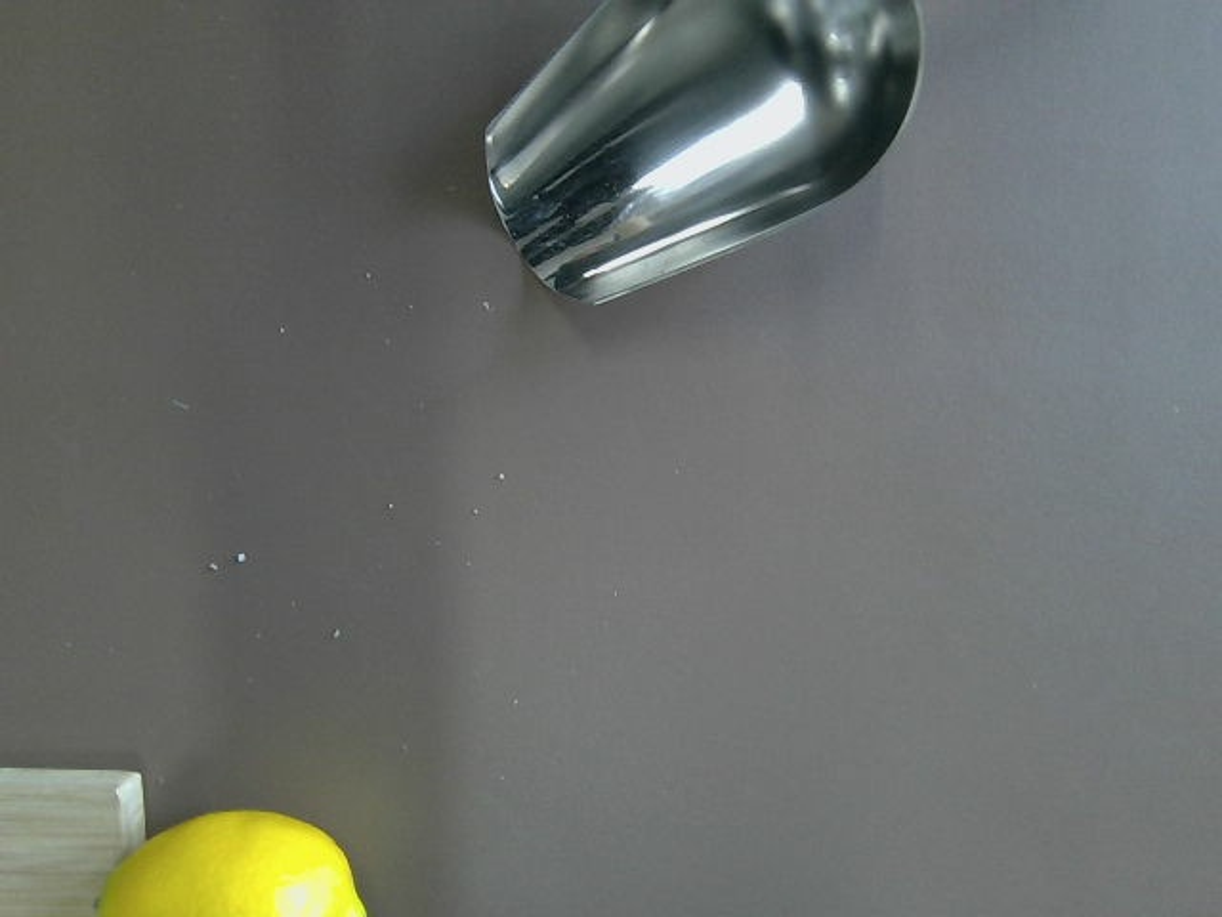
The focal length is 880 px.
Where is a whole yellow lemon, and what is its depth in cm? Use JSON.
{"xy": [222, 864], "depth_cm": 30.0}
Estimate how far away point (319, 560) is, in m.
0.335
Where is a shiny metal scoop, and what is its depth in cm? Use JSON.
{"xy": [684, 125], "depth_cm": 29.2}
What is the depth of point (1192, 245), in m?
0.324
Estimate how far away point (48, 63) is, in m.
0.314
